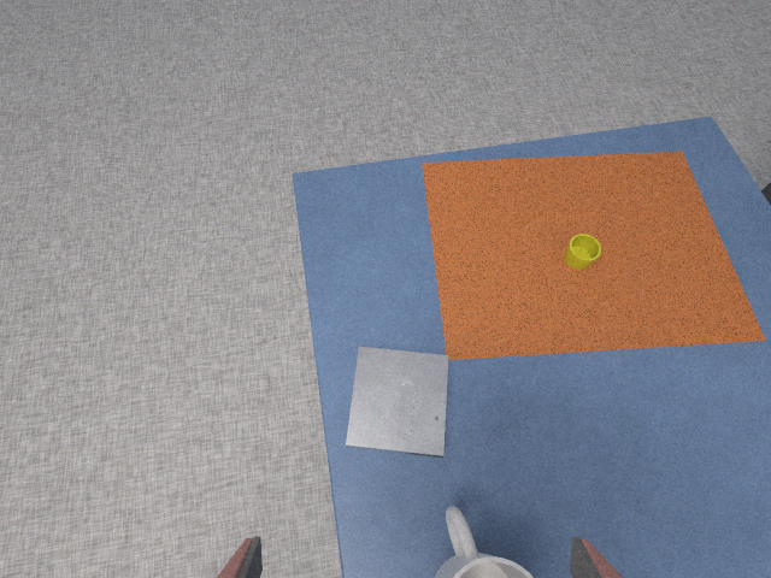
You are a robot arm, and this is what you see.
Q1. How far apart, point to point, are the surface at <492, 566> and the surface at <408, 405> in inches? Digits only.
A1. 6

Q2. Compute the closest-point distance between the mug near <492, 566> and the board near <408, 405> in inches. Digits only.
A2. 2

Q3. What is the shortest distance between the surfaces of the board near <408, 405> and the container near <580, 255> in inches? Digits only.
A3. 7

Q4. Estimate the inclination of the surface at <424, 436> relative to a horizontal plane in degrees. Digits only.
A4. 0

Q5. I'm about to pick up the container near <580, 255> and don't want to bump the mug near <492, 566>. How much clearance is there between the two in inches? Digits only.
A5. 11

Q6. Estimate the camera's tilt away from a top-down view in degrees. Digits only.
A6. 26

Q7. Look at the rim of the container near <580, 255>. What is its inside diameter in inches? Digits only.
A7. 1

